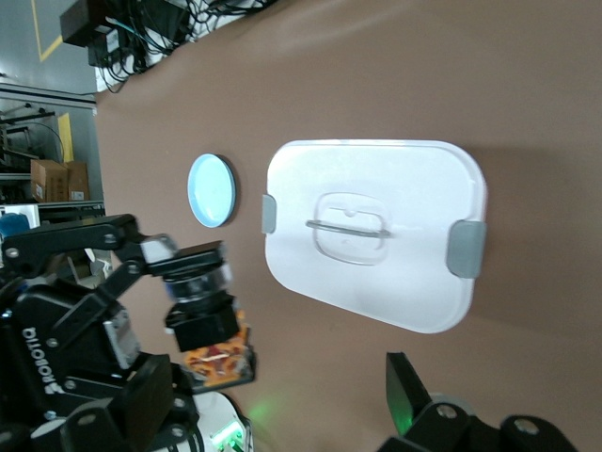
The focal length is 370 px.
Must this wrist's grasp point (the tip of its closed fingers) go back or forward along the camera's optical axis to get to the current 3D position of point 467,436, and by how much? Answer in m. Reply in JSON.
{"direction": "back", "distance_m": 0.068}

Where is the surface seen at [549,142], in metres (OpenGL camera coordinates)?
(0.323, 0.111, -0.473)

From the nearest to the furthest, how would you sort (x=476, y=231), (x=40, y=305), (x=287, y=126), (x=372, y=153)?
(x=40, y=305) → (x=476, y=231) → (x=372, y=153) → (x=287, y=126)

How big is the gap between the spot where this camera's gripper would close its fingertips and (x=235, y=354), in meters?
0.04

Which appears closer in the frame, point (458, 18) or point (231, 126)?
point (458, 18)

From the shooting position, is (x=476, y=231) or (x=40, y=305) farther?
(x=476, y=231)

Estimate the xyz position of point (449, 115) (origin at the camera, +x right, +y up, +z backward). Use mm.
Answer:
(221, 169, -548)

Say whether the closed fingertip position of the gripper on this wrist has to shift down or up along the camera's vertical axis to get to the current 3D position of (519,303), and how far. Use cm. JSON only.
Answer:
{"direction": "down", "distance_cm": 4.9}

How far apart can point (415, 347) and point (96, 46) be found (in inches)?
52.47

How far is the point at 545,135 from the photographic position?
0.47 metres

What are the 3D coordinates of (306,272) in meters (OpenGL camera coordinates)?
(0.005, -0.070, -0.563)

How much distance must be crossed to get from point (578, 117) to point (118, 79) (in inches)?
48.10

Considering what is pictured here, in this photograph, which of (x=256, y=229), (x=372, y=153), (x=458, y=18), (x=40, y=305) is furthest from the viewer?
(x=256, y=229)

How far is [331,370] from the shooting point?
74.6 cm

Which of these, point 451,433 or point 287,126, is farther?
point 287,126

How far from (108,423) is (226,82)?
0.87 metres

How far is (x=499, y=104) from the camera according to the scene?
19.85 inches

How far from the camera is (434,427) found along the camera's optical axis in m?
0.10

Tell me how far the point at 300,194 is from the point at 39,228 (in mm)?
393

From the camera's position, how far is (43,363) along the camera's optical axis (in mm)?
191

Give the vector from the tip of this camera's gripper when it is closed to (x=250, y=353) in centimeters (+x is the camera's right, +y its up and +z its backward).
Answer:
(-1.8, -1.1, -3.9)

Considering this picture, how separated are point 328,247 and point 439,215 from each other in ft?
0.56

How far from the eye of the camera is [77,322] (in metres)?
0.18

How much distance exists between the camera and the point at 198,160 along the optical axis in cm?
92.5

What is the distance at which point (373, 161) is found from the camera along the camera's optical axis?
0.47m

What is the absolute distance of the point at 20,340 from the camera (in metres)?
0.19

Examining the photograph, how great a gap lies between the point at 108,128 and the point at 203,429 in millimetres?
1038
